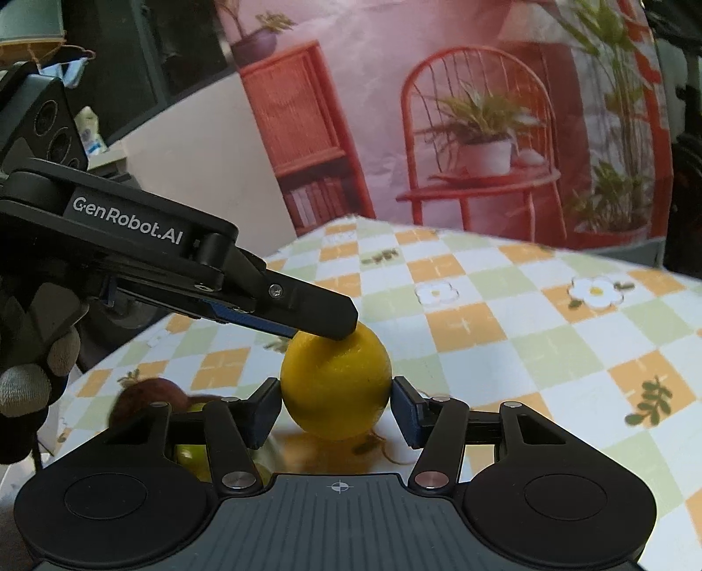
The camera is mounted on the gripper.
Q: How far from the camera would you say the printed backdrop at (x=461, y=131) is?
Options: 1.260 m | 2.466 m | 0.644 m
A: 0.644 m
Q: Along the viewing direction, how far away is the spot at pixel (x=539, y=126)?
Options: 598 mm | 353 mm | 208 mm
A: 598 mm
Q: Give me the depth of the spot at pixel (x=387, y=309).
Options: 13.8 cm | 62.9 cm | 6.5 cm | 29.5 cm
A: 29.5 cm
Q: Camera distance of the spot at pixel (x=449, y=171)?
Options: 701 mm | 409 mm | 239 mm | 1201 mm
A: 701 mm
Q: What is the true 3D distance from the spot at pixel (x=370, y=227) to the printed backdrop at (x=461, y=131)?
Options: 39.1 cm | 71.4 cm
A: 39.1 cm
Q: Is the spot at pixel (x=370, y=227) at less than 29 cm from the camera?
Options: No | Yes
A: No
